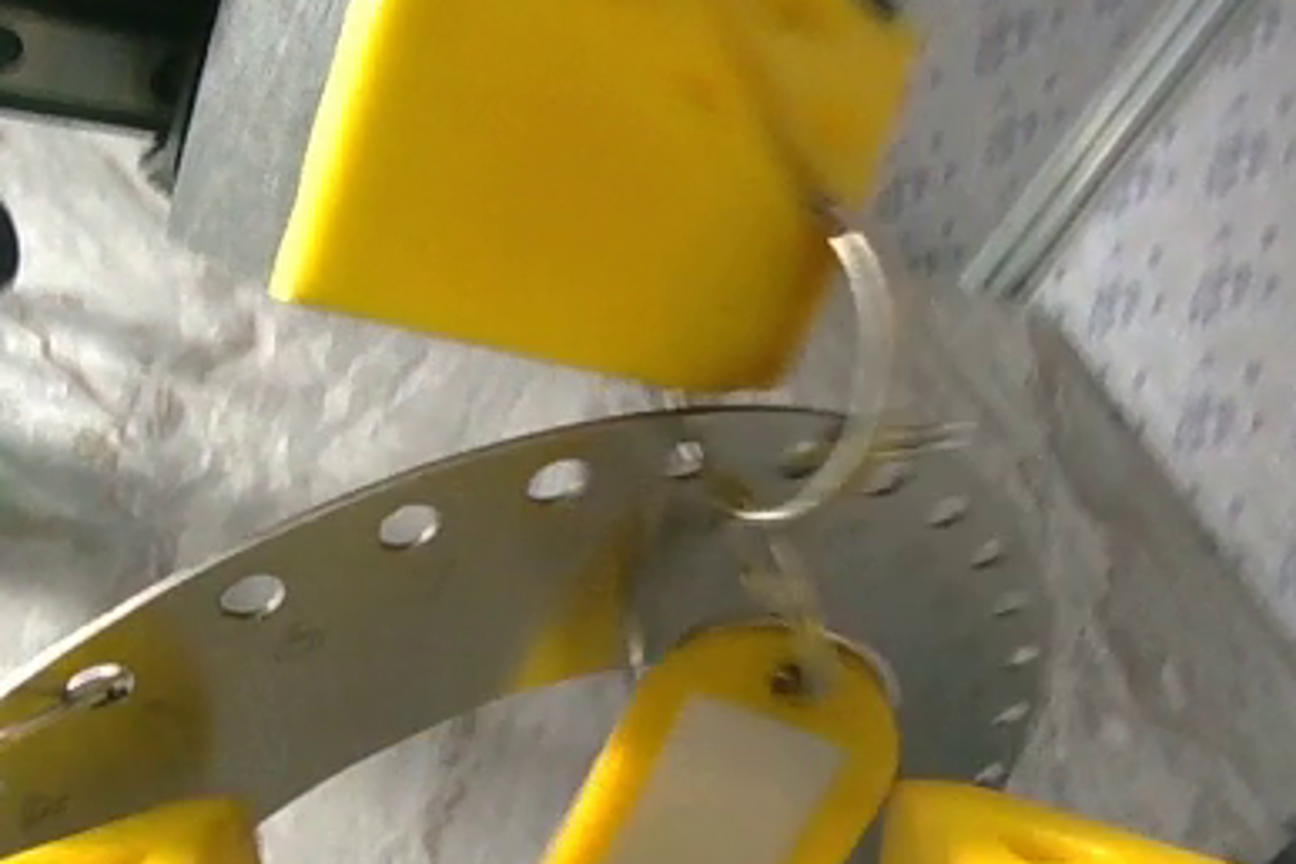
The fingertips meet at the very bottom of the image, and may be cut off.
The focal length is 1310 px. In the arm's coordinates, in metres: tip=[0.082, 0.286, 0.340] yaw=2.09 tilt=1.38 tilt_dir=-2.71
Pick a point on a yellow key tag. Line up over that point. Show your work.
Yellow key tag: at (708, 842)
Where the gripper would land: below the picture
Offset right in the picture: about 0.014 m
Offset up in the picture: about 0.008 m
Picture right, in the arm's axes = (cos(yaw), sin(yaw)) = (cos(2.09), sin(2.09)) = (-0.496, 0.868)
Picture up, in the arm's axes = (-sin(yaw), cos(yaw)) = (-0.868, -0.496)
Move = offset right * picture right + offset up * picture up = 0.014 * (-0.496, 0.868) + 0.008 * (-0.868, -0.496) = (-0.014, 0.008) m
Goal = tip + move = (0.082, 0.286) + (-0.014, 0.008) = (0.068, 0.294) m
Distance to move = sqrt((-0.014)^2 + 0.008^2) = 0.016 m
Lined up before moving (within 0.02 m)? 0.016 < 0.02, so yes
